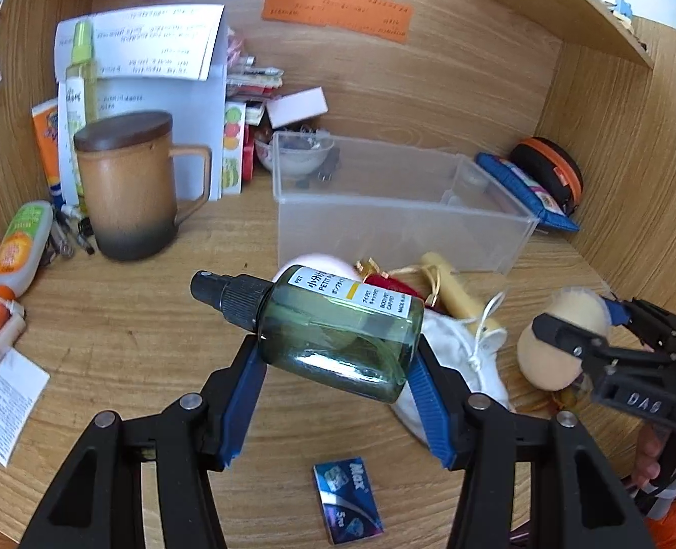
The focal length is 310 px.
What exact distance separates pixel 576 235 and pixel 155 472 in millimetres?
613

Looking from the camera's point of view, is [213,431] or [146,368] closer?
[213,431]

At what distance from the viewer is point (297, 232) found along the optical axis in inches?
9.15

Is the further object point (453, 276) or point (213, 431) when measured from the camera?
point (453, 276)

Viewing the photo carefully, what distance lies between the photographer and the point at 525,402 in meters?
0.19

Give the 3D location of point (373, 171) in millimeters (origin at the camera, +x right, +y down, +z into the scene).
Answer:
(45, -129, 372)

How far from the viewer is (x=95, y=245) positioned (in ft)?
0.77

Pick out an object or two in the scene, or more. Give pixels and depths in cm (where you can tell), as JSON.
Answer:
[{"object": "empty clear plastic bin", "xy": [401, 203]}, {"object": "wooden tabletop", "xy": [134, 340], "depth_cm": 17.8}, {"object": "green glass spray bottle", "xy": [331, 331]}]

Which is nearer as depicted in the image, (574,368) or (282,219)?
(574,368)

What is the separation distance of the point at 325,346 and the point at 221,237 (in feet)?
0.72

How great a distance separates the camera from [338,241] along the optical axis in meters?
0.25

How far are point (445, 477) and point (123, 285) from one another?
271mm

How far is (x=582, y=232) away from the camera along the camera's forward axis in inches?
15.85

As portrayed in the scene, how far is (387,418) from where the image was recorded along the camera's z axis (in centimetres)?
17.6

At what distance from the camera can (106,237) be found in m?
0.20

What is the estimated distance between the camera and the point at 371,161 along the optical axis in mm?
363

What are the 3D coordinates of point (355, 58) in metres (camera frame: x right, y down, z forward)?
(0.025, -0.305, 0.364)

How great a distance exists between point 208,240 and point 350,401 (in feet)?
0.64
